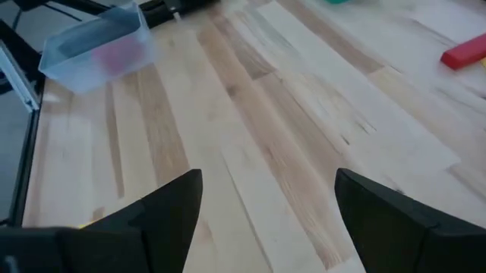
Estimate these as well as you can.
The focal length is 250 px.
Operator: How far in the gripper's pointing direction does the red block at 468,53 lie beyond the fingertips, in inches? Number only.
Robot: 8.8
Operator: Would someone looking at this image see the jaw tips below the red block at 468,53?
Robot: yes
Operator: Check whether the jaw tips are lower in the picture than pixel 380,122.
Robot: yes
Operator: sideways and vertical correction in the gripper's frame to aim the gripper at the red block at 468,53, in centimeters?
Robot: right: 26.2 / up: 4.8
